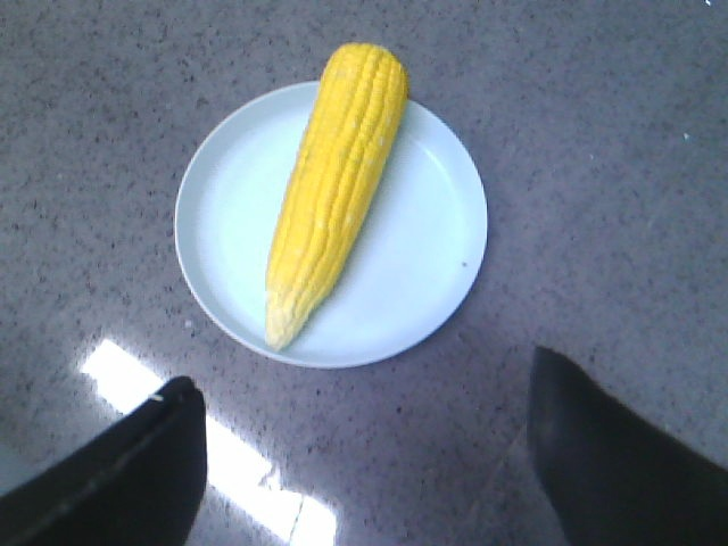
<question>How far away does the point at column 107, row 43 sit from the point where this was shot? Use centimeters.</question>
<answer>38.7 cm</answer>
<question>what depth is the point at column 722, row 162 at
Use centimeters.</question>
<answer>36.9 cm</answer>
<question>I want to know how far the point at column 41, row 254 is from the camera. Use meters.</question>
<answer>0.344 m</answer>
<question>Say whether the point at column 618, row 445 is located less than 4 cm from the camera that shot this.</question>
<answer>no</answer>
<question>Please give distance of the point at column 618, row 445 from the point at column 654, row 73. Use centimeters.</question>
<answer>38.0 cm</answer>
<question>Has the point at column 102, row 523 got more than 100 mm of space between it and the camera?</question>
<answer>no</answer>
